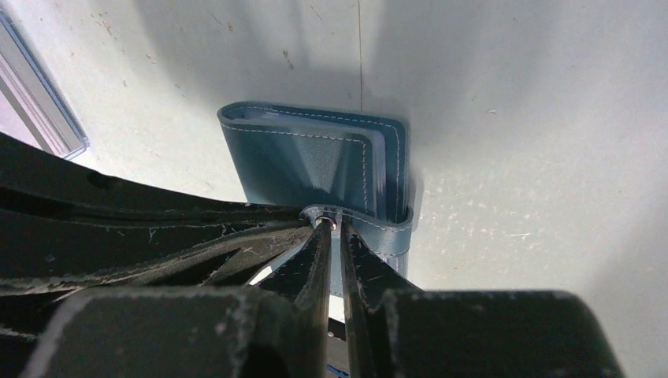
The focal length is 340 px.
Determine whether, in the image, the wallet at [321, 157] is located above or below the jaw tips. above
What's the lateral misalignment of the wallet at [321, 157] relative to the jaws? 6 millimetres left
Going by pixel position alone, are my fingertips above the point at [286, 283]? yes
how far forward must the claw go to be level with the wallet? 10 millimetres
